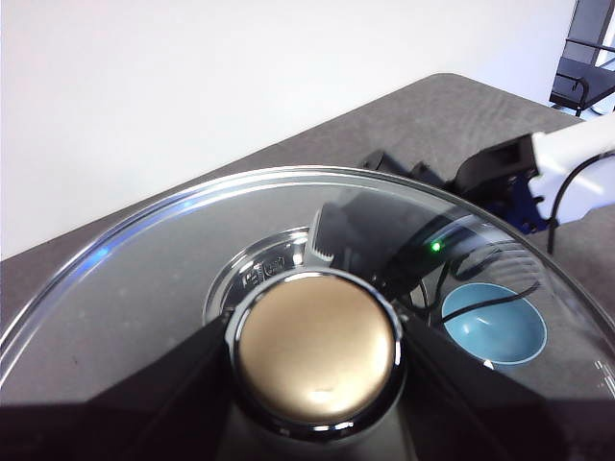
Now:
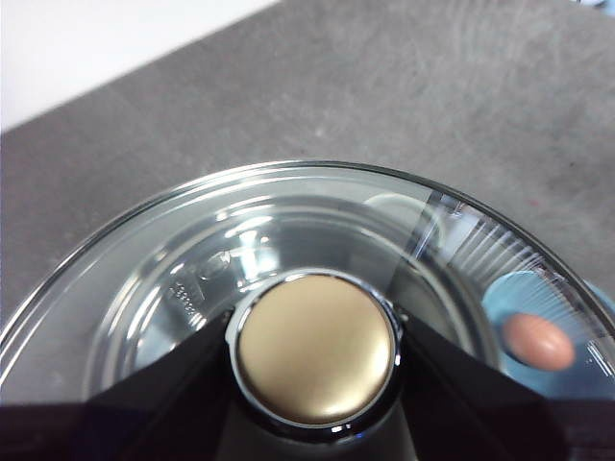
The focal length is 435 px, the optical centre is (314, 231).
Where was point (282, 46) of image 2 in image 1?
[334, 148]
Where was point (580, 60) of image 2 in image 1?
hidden
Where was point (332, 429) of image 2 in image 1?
moved
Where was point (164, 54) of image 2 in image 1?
[254, 153]
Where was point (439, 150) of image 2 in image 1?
hidden
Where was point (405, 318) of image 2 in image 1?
on the gripper
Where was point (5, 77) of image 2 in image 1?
[154, 165]
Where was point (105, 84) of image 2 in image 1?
[213, 172]
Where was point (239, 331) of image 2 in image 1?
moved
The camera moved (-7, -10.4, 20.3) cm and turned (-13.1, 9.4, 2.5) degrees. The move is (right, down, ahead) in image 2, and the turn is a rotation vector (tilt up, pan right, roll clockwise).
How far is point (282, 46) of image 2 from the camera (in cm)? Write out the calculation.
Match in image 1: (334, 148)
Lens distortion: small
With the camera's turn undone = (334, 148) rotated by (13.1, -9.4, -2.5) degrees = (255, 38)
Parallax in x = 255 - 282 = -27 px
Pixels from centre = 255 - 314 = -59 px
Depth = (focal length * move right - pixels from centre * move ahead) / parallax = (435 * (-7) - (-59) * 20.3) / (-27) = (-3045 - (-1197.7)) / (-27) = -1847.3 / (-27) = 68.4 cm
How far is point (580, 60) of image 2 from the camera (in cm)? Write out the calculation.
Match in image 1: hidden, so can't triangulate
Depth by eye ≈ 65.1 cm
